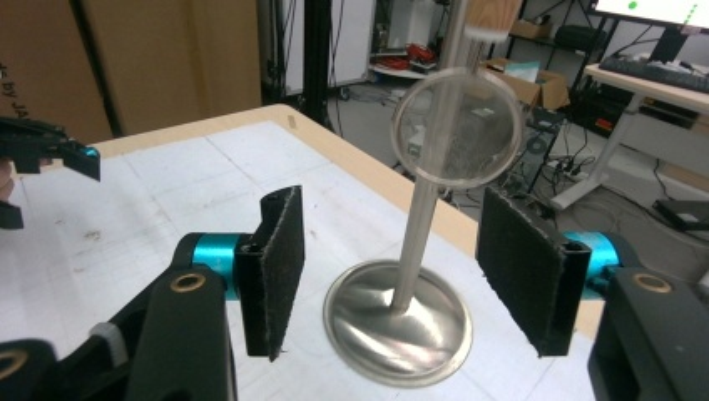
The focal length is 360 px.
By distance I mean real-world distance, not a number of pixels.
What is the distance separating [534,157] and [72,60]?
6.695ft

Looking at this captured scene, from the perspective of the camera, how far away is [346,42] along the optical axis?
100.72 inches

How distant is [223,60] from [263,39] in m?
0.330

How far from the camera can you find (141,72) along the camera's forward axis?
164.7cm

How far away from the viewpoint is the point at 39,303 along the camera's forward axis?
1.117ft

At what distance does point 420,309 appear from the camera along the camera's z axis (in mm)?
354

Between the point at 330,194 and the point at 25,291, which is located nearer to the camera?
the point at 25,291

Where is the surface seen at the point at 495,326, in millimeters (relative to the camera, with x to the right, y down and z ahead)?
(141, 124, 358)

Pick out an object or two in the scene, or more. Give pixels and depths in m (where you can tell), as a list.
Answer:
- metal stand (400, 329): 0.336 m
- small wire strainer (457, 124)

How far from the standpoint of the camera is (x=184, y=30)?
1.691 metres

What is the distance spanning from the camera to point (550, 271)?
7.4cm

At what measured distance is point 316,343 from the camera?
32.9cm

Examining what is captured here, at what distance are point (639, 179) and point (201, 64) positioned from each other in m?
2.361

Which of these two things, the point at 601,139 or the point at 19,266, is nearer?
the point at 19,266

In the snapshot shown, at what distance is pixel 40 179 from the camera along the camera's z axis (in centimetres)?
49.5

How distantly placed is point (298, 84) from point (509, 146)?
84.59 inches

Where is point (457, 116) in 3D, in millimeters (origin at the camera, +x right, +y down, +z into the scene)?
(58, -47, 201)

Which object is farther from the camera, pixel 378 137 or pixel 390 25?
pixel 390 25
